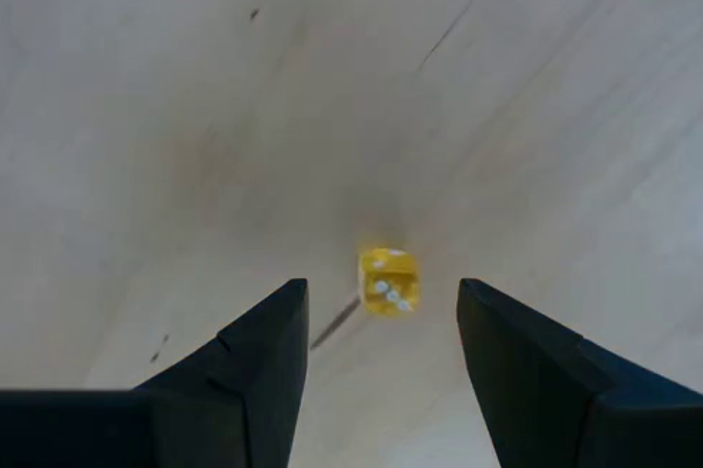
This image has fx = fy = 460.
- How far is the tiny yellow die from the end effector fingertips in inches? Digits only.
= 0.8
